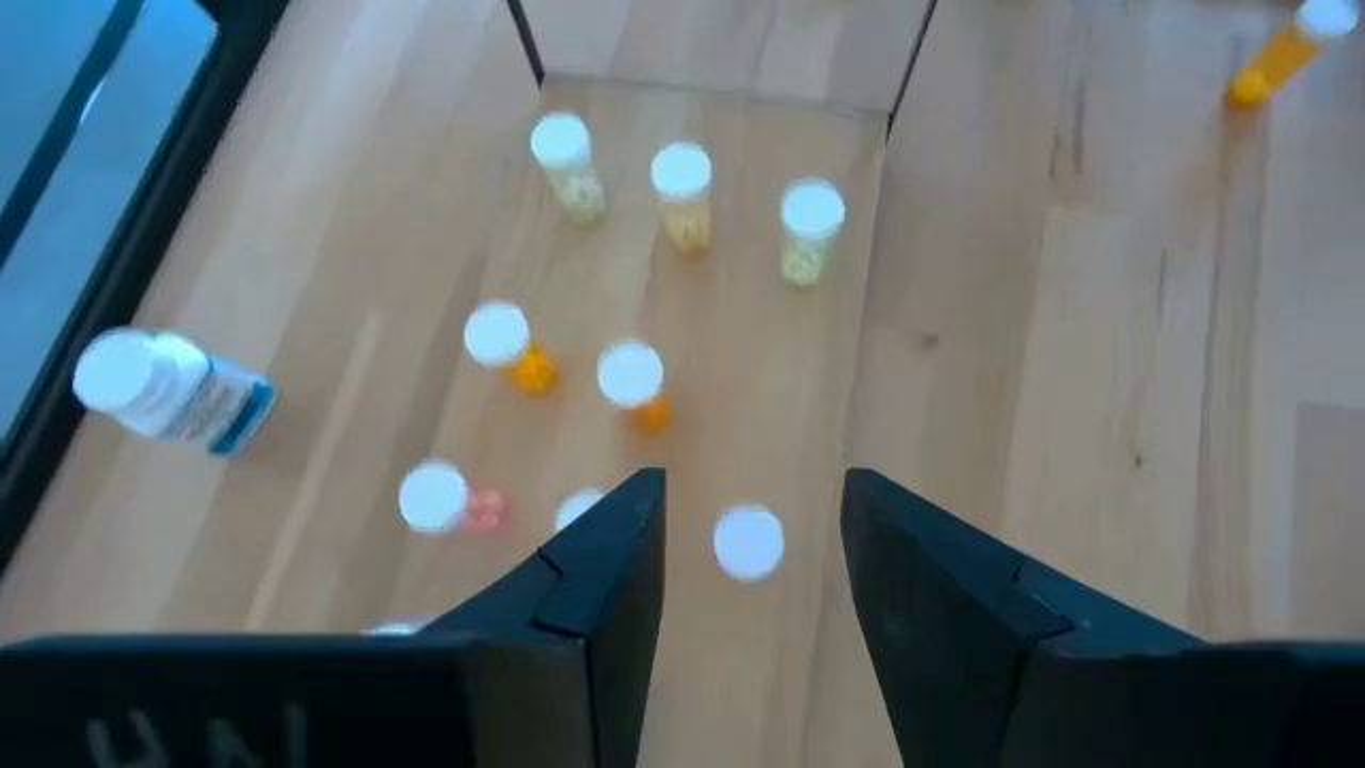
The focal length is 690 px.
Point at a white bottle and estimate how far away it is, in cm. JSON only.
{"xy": [173, 393], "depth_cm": 33.9}
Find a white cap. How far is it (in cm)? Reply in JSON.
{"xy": [495, 327], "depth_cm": 29.3}
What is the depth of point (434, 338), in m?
0.411
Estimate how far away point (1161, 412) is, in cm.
36.8
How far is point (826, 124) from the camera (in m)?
0.383
